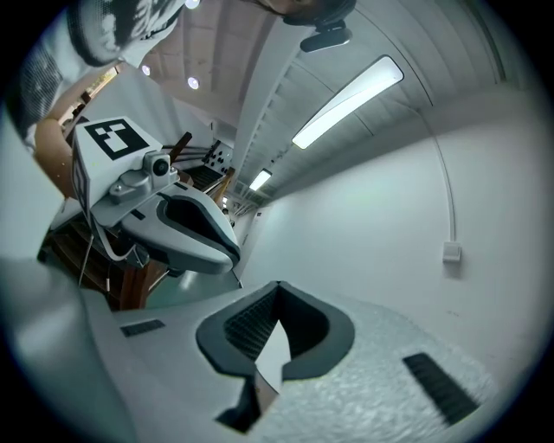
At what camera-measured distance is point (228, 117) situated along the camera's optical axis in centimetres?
317.7

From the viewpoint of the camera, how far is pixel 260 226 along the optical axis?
322.7cm

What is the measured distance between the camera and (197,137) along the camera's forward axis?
3010mm

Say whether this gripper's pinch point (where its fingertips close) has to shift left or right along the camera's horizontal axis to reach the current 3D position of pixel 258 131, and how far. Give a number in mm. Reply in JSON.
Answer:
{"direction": "left", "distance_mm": 289}

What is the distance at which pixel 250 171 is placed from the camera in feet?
10.192

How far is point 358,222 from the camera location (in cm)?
94.5

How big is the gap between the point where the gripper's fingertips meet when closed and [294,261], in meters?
1.435

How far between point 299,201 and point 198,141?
3557mm

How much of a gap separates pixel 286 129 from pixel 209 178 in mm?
3486

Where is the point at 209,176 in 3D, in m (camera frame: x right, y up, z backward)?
(-2.412, 1.535, -4.171)

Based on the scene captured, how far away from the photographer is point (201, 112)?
2.635 meters

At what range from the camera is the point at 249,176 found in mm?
3360

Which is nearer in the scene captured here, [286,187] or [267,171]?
[267,171]

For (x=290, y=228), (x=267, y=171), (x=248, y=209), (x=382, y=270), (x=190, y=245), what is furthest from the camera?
(x=248, y=209)

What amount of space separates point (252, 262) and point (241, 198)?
8.984ft

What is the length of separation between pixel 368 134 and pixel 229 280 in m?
3.712

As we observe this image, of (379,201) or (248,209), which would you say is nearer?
(379,201)

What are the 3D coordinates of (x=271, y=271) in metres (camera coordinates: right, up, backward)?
(-0.090, -0.745, -1.805)

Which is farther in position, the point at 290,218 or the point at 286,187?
the point at 286,187

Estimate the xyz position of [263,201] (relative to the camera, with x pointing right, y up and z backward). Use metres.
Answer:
(-0.458, 0.604, -4.218)

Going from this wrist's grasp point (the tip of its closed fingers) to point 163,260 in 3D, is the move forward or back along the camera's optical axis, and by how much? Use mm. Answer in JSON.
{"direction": "back", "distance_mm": 28}

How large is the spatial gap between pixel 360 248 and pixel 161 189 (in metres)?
1.049

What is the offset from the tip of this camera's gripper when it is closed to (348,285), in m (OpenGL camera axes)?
(0.497, -0.401, -0.679)

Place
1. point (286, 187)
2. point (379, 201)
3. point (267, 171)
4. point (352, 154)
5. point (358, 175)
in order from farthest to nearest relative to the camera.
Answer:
point (286, 187) > point (267, 171) > point (352, 154) > point (358, 175) > point (379, 201)

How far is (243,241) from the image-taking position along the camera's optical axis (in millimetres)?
3880

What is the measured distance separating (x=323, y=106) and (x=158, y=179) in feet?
4.079

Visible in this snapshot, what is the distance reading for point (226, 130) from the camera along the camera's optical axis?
3.761 m
